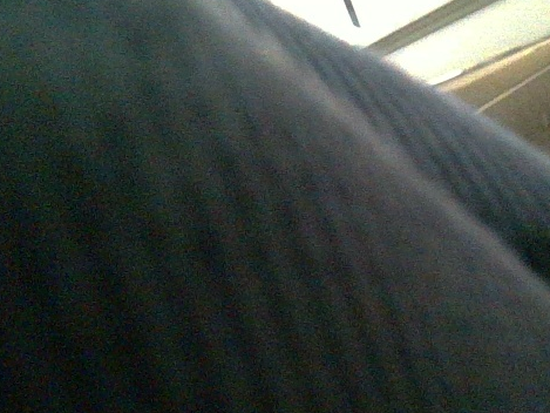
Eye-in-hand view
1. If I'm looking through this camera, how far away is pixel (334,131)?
Approximately 70 mm.
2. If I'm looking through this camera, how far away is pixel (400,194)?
Approximately 69 mm.
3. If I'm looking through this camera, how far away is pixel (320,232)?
Approximately 62 mm.
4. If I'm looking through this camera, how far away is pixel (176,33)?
Approximately 68 mm.
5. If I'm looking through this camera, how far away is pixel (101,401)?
Approximately 52 mm.
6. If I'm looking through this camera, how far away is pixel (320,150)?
Approximately 67 mm.
